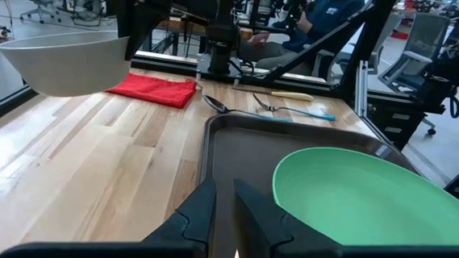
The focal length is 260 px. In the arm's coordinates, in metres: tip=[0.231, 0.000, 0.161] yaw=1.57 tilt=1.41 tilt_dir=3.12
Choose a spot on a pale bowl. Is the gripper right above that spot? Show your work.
Pale bowl: pixel (64, 60)
Spot straight below the gripper: below the picture
Error right in the picture ≈ -0.164 m
Error up in the picture ≈ 0.213 m
Picture right, in the arm's axes = (cos(yaw), sin(yaw)) = (cos(1.57), sin(1.57)) = (0.001, 1.000)
Picture up, in the arm's axes = (-sin(yaw), cos(yaw)) = (-1.000, 0.001)
Move = error right × picture right + error up × picture up = -0.164 × (0.001, 1.000) + 0.213 × (-1.000, 0.001) = (-0.213, -0.164) m
New position = tip + move = (0.231, 0.000) + (-0.213, -0.164) = (0.018, -0.164) m
Length of the move = √((-0.213)² + (-0.164)²) = 0.269 m
Lined up (within 0.02 m)? 0.269 ≥ 0.02, so no
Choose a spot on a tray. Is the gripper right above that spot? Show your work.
Tray: pixel (241, 153)
Spot straight below the gripper: below the picture
Error right in the picture ≈ 0.075 m
Error up in the picture ≈ 0.301 m
Picture right, in the arm's axes = (cos(yaw), sin(yaw)) = (cos(1.57), sin(1.57)) = (0.001, 1.000)
Picture up, in the arm's axes = (-sin(yaw), cos(yaw)) = (-1.000, 0.001)
Move = error right × picture right + error up × picture up = 0.075 × (0.001, 1.000) + 0.301 × (-1.000, 0.001) = (-0.301, 0.075) m
New position = tip + move = (0.231, 0.000) + (-0.301, 0.075) = (-0.070, 0.075) m
Length of the move = √((-0.301)² + 0.075²) = 0.310 m
Lined up (within 0.02 m)? 0.310 ≥ 0.02, so no
